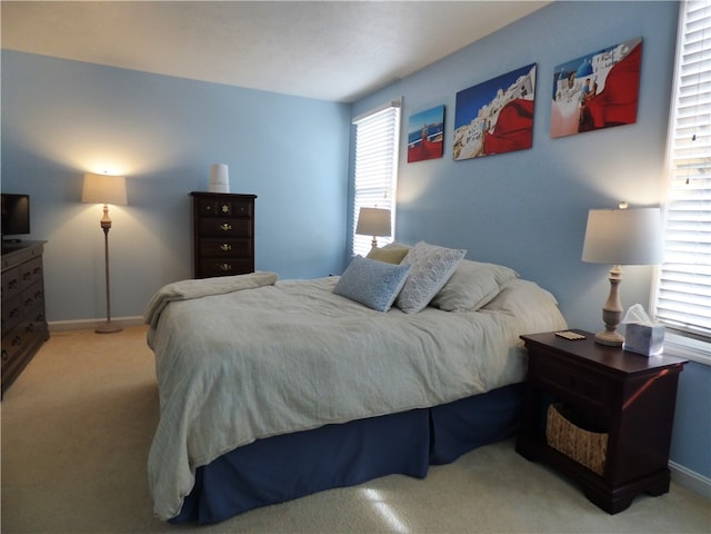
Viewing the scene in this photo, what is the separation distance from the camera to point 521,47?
276 centimetres

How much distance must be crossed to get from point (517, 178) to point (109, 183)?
3.56 meters

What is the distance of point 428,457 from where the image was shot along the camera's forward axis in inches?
77.9

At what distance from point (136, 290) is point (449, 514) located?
3834 millimetres

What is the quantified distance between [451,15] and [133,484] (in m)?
3.24

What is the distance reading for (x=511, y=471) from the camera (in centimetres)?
201

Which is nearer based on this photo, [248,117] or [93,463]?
[93,463]

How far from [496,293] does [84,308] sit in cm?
394

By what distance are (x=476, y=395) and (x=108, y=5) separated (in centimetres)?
341

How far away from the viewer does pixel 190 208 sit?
14.5 feet

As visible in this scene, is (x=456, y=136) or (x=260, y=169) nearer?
(x=456, y=136)

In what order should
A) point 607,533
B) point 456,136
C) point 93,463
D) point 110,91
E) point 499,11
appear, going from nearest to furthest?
point 607,533 < point 93,463 < point 499,11 < point 456,136 < point 110,91

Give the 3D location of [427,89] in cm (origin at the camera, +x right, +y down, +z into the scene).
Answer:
(64, -158, 368)

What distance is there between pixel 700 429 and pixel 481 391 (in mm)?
956

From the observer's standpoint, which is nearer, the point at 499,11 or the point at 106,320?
the point at 499,11

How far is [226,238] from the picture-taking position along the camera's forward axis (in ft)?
13.6

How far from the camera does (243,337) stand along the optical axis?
1.70 meters

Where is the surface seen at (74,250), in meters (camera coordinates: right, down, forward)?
(-2.76, -0.16, 4.05)

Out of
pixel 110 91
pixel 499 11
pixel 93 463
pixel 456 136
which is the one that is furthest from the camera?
pixel 110 91

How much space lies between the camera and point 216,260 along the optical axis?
4121mm

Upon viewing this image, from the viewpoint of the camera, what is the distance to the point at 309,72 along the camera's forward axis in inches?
156

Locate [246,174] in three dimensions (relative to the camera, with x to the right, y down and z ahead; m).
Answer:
(-1.23, -1.04, 4.63)

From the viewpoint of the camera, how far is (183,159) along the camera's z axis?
14.3 feet
